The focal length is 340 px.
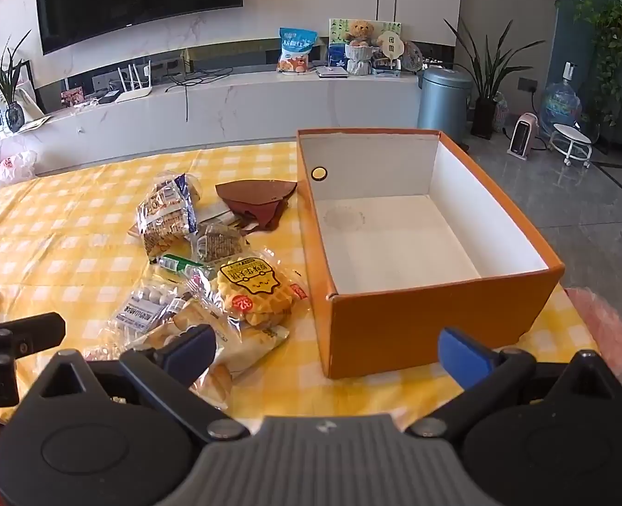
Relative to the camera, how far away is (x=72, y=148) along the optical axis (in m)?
1.51

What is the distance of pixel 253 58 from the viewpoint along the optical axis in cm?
163.3

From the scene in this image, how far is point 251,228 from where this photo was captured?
468 mm

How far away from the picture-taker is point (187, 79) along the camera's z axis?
1587mm

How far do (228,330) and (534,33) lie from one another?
7.755 ft

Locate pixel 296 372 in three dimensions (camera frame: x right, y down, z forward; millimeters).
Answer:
(-14, 110, 308)

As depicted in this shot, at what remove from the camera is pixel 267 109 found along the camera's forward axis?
1557mm

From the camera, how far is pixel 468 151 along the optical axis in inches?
62.47

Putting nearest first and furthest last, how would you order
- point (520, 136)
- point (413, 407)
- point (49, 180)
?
point (413, 407) < point (49, 180) < point (520, 136)

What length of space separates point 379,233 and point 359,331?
229mm

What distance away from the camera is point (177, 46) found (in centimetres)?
150.0

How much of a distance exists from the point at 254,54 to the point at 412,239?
5.311ft

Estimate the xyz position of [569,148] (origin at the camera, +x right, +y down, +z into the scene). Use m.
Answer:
(1.519, -0.618, 1.565)

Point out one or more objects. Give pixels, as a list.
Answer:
- water jug (560, 103)

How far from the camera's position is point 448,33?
5.065 feet

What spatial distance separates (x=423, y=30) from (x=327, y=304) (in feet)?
6.21

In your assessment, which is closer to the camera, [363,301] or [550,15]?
[363,301]

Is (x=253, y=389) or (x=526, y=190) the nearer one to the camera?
(x=253, y=389)
